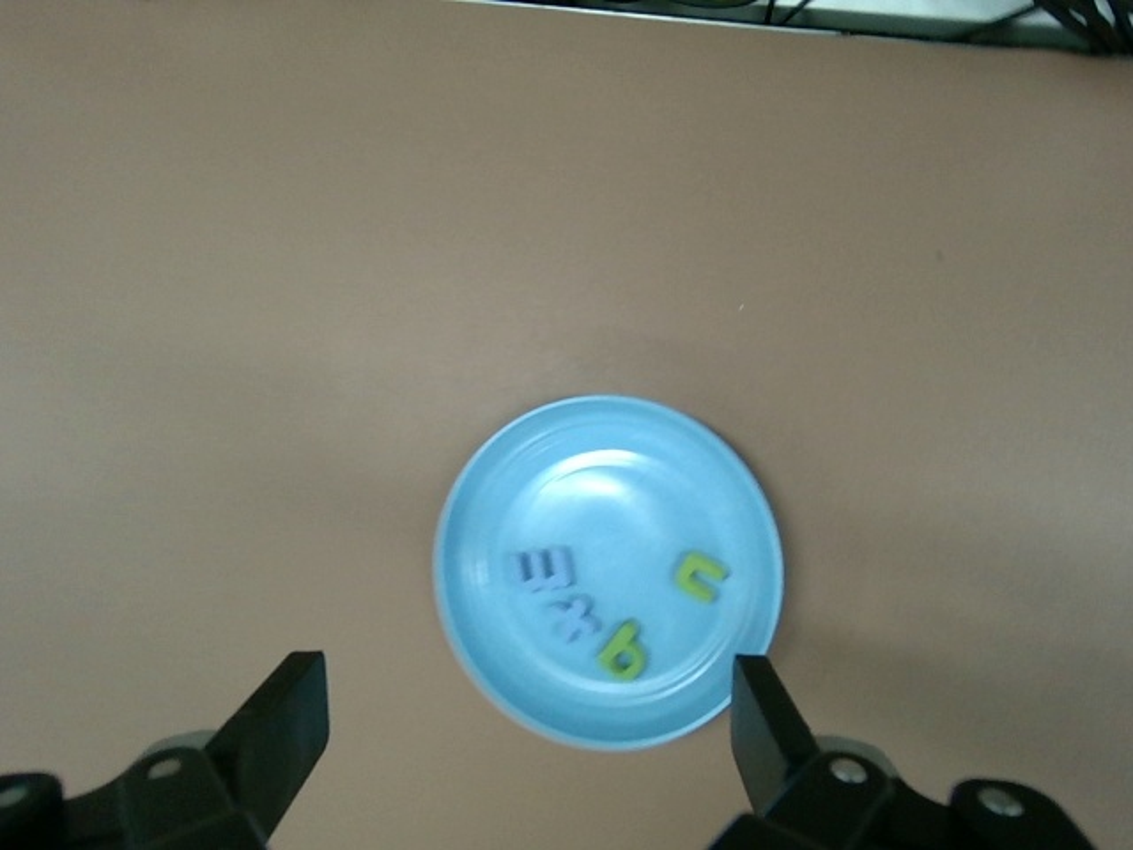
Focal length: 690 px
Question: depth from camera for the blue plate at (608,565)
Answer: Roughly 0.408 m from the viewpoint.

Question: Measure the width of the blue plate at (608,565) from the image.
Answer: Just about 0.199 m.

